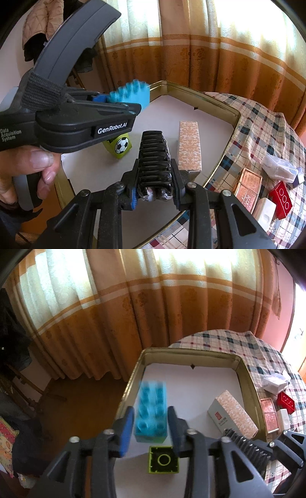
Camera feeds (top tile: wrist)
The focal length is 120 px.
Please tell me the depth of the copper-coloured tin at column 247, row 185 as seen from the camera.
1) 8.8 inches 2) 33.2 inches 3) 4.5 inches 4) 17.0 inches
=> 3) 4.5 inches
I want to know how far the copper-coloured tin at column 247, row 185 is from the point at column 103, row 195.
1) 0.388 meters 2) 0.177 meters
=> 2) 0.177 meters
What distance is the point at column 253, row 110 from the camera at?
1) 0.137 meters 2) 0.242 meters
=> 2) 0.242 meters
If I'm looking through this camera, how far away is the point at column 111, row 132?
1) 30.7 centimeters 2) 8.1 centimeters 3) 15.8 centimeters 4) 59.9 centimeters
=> 2) 8.1 centimeters
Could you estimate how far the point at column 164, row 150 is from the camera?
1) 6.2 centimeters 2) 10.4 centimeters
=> 2) 10.4 centimeters
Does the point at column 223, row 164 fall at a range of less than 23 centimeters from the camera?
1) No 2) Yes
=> 2) Yes
